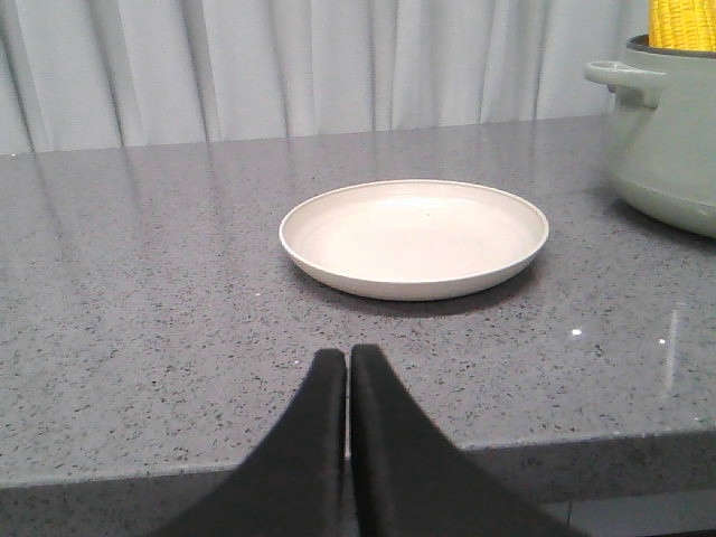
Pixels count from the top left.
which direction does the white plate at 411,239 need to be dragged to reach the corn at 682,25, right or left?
right
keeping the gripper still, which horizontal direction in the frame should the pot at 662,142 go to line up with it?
left
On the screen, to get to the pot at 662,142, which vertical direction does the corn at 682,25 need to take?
down
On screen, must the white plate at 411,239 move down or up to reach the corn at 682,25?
up
